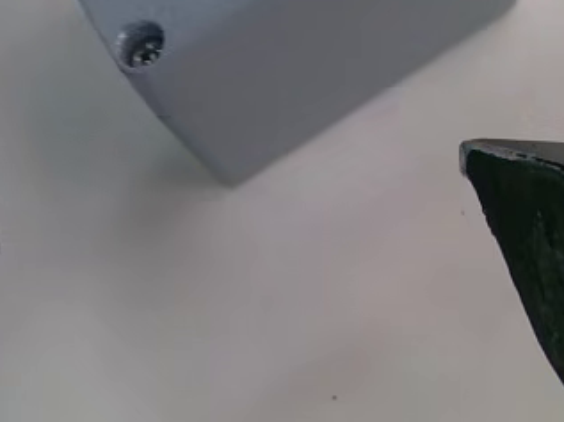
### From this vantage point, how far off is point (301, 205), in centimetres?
The camera is 15.0 centimetres from point (301, 205).

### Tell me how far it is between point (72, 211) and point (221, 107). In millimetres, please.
About 55 millimetres, straight-line.

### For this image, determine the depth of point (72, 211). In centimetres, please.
I'd estimate 15.5 centimetres.

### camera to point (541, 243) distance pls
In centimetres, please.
About 8.9 centimetres.

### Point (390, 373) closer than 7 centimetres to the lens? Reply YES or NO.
NO

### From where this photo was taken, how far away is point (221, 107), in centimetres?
Estimated at 12.0 centimetres.

